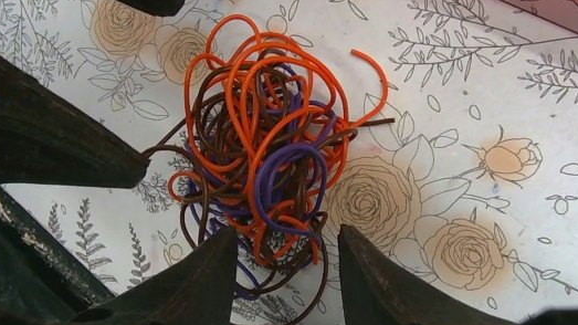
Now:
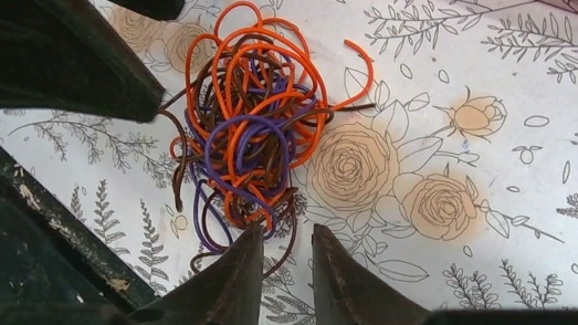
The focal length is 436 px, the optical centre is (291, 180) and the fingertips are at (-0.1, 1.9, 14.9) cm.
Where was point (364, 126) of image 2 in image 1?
[384, 161]
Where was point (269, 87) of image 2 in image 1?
[285, 109]
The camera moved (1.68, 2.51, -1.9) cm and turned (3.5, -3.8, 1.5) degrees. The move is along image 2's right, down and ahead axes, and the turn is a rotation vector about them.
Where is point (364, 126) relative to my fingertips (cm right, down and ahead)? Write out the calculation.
Same point in image 1: (384, 161)
Lens distortion: small
Without the rotation = (384, 161) rotated by (-3.5, 3.8, -1.5) degrees = (414, 185)
Parallax in y = 185 − 126 = 59 px
Pixels from centre = 185 − 180 = 5 px
Depth = (focal length × move down − pixels from centre × move ahead) / parallax = (436 × 2.51 − 5 × (-1.9)) / 59 = (1094.36 − (-9.5)) / 59 = 1103.86 / 59 = 18.7 cm
Right of the camera = (x − centre x) × depth / focal length = (364 − 291) × 18.7 / 436 = 3.1 cm
Down from the camera = (y − centre y) × depth / focal length = (126 − 180) × 18.7 / 436 = -2.3 cm
Offset = (right, down, depth) − fingertips = (3.1, -2.3, 18.7) − (-0.1, 1.9, 14.9) = (3.2, -4.2, 3.8) cm
Between the fingers? no
